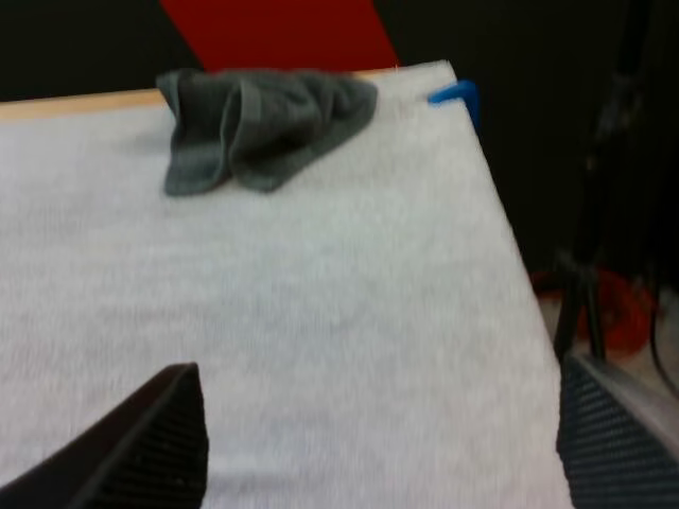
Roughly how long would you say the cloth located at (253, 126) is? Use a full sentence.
Taking its longest dimension, the cloth located at (253, 126) measures about 7.5 inches.

